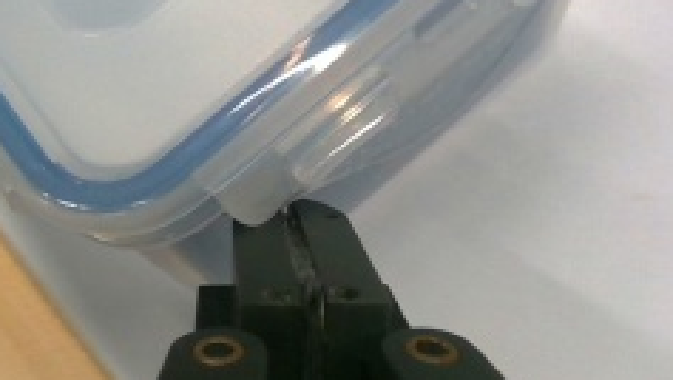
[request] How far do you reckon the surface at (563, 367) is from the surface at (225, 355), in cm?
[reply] 8.6 cm or so.
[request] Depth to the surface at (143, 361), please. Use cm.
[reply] Maybe 14.1 cm.
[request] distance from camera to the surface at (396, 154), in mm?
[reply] Its depth is about 153 mm.
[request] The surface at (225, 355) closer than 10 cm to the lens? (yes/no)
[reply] yes
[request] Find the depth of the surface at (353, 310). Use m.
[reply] Roughly 0.079 m from the viewpoint.
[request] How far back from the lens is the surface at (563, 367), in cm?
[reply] Estimated at 13.3 cm.
